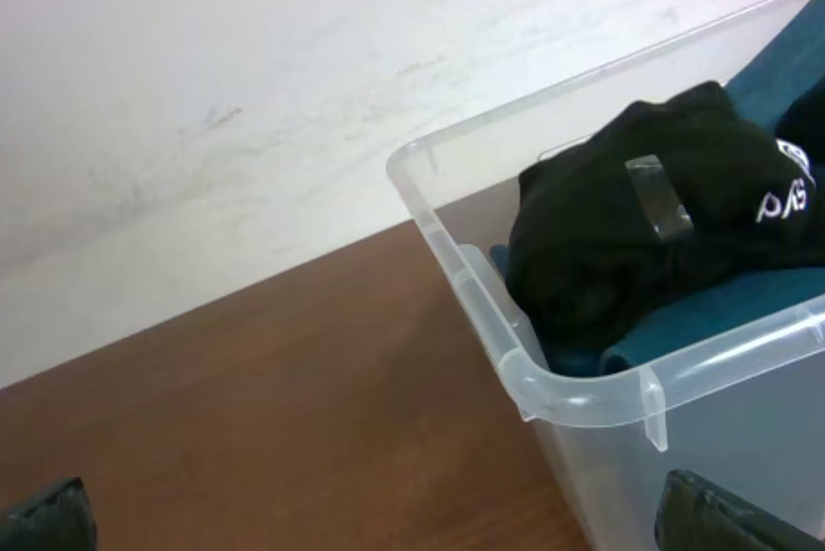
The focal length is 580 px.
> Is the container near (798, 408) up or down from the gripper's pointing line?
down
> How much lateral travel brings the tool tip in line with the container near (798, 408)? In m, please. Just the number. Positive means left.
-0.126
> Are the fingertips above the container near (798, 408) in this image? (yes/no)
No.
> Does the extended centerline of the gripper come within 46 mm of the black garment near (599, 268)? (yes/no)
No.
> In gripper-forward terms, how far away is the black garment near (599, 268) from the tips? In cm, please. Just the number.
13.9
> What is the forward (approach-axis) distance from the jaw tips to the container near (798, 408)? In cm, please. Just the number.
7.0
